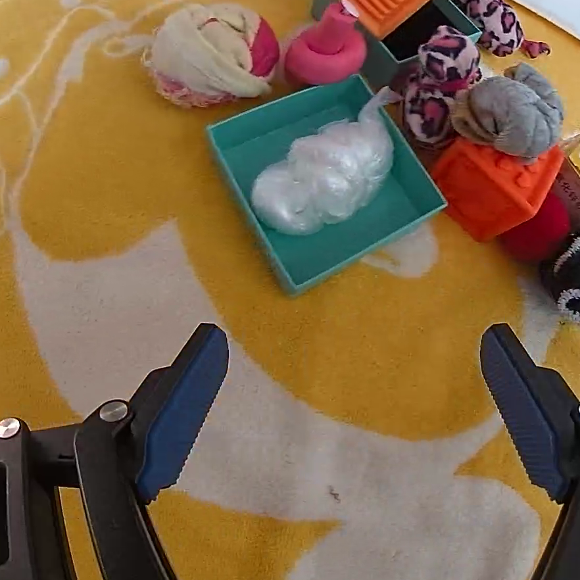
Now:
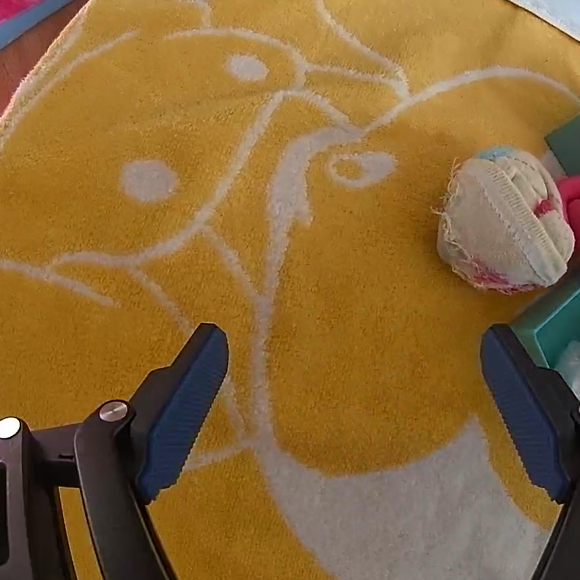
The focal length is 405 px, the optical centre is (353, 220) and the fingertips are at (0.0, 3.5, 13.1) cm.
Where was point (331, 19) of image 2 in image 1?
out of view
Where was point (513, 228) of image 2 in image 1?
[178, 43]
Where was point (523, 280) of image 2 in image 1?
[199, 84]
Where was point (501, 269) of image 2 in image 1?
[175, 75]
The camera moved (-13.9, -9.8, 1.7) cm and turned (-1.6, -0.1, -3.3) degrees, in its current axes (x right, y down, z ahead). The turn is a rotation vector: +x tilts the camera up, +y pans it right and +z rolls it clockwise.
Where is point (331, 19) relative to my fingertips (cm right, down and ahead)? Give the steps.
Same point in image 1: out of view, so can't triangulate
Depth ≈ 20.1 cm
Right of the camera ≈ -1.2 cm
Down from the camera ≈ -10.9 cm
Offset = (right, down, depth) − fingertips = (-1.2, -10.9, 20.1) − (0.0, 3.5, 13.1) = (-1.2, -14.4, 7.0) cm
Would closing now pinch that exact spot? no
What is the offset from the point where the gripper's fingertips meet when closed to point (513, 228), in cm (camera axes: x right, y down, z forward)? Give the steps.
Same point in image 1: (178, 43)
Lens distortion: too large to triangulate
Depth ≈ 14.6 cm
Right of the camera ≈ 6.1 cm
Down from the camera ≈ 0.3 cm
Offset = (right, down, depth) − fingertips = (6.1, 0.3, 14.6) − (0.0, 3.5, 13.1) = (6.1, -3.2, 1.5) cm
Would closing now pinch that exact spot? no
